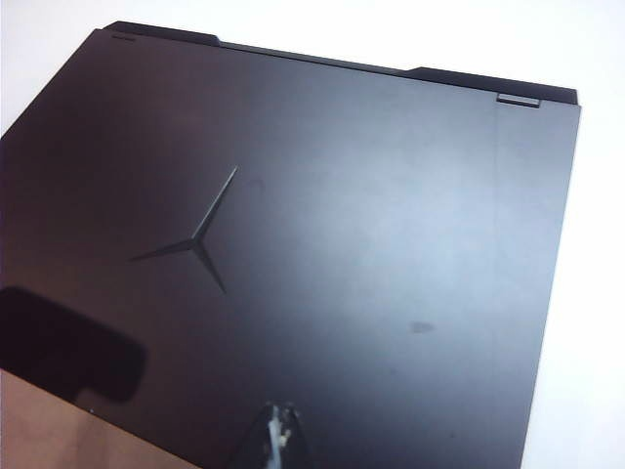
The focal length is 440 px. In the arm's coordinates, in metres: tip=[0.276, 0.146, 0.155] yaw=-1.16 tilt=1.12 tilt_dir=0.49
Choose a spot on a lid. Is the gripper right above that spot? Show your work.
Lid: pixel (322, 244)
Going straight down, the gripper lands at: (340, 459)
Gap right in the image ≈ -0.008 m
Gap up in the image ≈ 0.102 m
Image right, in the arm's axes = (cos(yaw), sin(yaw)) = (cos(-1.16), sin(-1.16)) = (0.399, -0.917)
Image up, in the arm's axes = (-sin(yaw), cos(yaw)) = (0.917, 0.399)
Move = gap right · image right + gap up · image up = -0.008 · (0.399, -0.917) + 0.102 · (0.917, 0.399) = (0.090, 0.048) m
Target = tip + move = (0.276, 0.146) + (0.090, 0.048) = (0.366, 0.194) m
Length of the move = √(0.090² + 0.048²) = 0.102 m
Lined up (within 0.02 m)? 0.102 ≥ 0.02, so no
